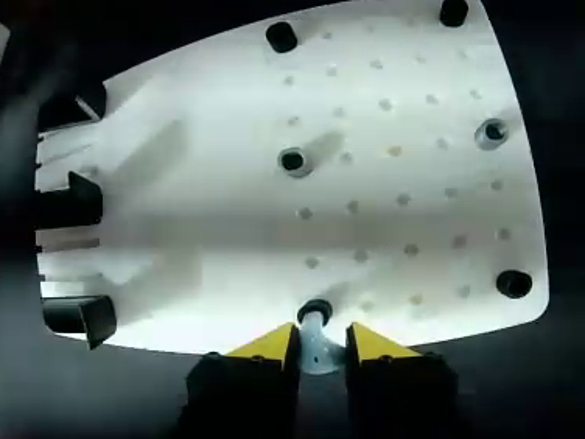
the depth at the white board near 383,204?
5.0 inches
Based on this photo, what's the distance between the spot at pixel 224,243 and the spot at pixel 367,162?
2.8 inches
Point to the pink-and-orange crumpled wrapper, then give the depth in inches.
Pink-and-orange crumpled wrapper not visible
